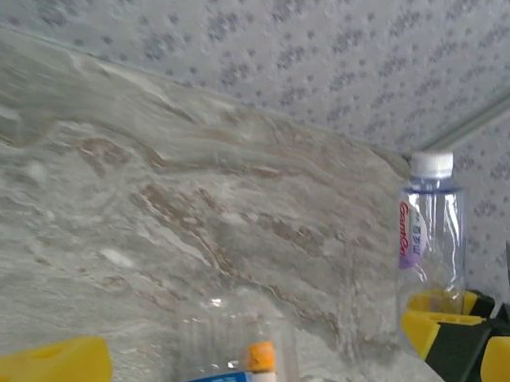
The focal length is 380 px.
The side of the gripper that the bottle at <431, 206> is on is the right.
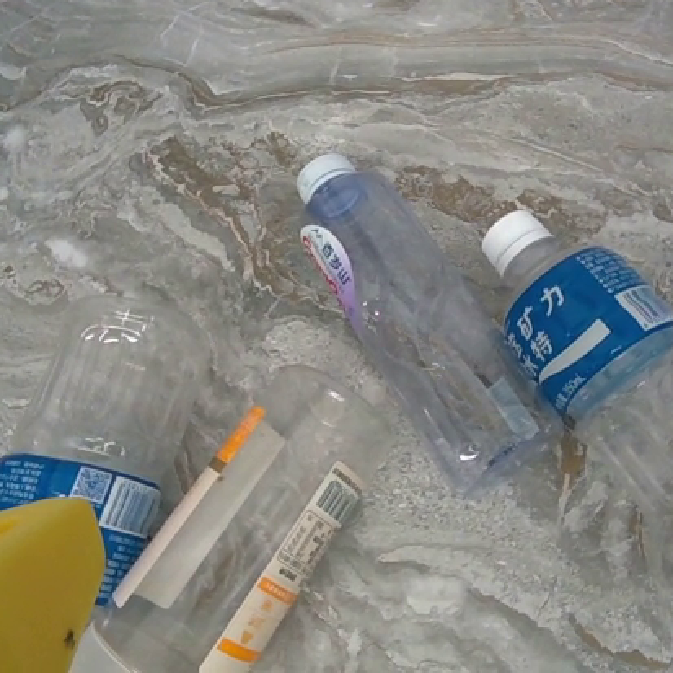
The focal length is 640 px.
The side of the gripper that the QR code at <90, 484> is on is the left.
